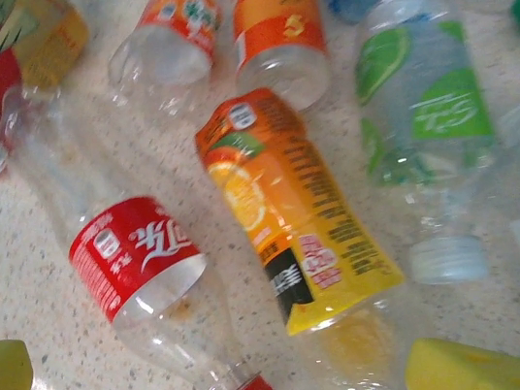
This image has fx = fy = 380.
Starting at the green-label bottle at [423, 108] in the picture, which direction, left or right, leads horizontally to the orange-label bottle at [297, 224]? left
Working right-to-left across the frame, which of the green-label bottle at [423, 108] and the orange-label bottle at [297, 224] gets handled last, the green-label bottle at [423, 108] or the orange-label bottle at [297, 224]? the orange-label bottle
